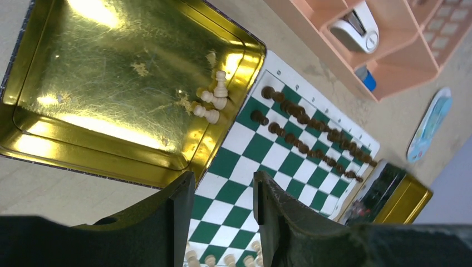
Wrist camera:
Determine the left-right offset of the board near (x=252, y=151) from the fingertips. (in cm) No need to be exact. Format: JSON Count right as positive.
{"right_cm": 3}
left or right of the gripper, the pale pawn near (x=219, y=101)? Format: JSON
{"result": "left"}
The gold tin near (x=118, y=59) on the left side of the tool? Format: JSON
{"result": true}
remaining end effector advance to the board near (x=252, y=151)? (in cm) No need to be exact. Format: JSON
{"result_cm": 13}
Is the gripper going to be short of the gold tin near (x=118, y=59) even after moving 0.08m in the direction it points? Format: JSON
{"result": true}
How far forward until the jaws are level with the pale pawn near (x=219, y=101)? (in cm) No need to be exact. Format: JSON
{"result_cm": 12}
